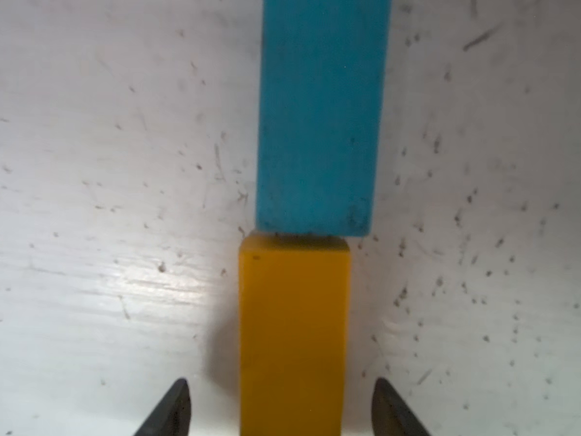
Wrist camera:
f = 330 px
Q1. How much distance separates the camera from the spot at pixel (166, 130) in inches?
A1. 3.6 in

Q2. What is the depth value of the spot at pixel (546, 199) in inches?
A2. 3.8 in

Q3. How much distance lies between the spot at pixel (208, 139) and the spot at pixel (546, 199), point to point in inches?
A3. 3.9 in

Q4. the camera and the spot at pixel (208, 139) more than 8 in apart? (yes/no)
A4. No

